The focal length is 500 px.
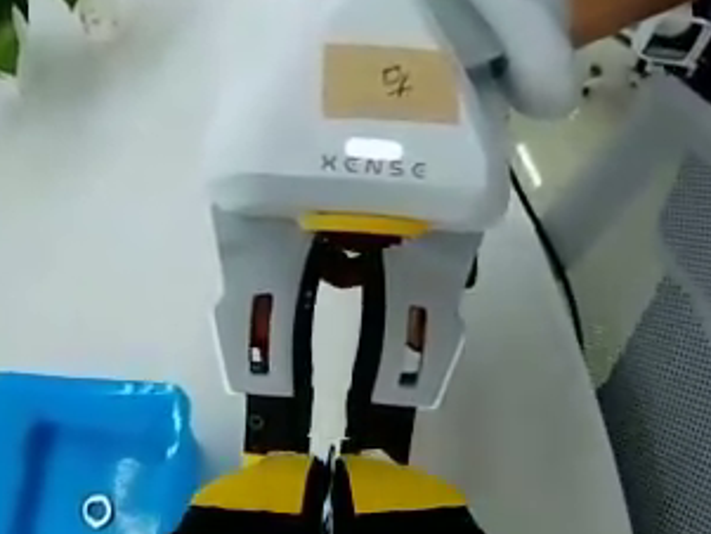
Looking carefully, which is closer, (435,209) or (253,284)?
(435,209)

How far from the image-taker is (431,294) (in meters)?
0.155

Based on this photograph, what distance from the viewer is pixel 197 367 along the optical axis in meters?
0.289

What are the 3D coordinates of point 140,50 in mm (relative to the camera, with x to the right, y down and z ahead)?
(-295, -296, 596)

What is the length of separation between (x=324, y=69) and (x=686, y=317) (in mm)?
305

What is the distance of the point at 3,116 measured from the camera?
19.05 inches

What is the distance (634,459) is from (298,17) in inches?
13.44

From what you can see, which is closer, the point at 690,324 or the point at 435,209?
the point at 435,209

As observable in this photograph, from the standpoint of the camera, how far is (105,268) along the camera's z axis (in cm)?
33.7

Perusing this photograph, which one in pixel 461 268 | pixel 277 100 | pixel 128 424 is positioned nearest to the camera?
pixel 277 100

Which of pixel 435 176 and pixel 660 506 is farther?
pixel 660 506

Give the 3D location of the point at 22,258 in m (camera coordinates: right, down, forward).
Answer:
(-0.265, -0.002, 0.336)

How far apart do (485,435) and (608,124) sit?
211.5 centimetres

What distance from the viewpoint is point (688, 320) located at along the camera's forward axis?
0.910ft

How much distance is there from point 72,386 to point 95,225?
188 millimetres

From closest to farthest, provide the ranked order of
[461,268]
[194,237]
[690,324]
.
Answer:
1. [461,268]
2. [690,324]
3. [194,237]

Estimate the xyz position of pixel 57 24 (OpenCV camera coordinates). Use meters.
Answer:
(-0.526, -0.424, 0.695)

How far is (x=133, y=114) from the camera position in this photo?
48.0 centimetres

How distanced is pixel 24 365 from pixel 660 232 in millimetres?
445

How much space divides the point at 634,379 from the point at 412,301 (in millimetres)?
253

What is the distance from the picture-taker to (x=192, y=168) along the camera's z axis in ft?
1.369

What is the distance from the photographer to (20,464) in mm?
221

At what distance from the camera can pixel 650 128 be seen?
0.298 meters
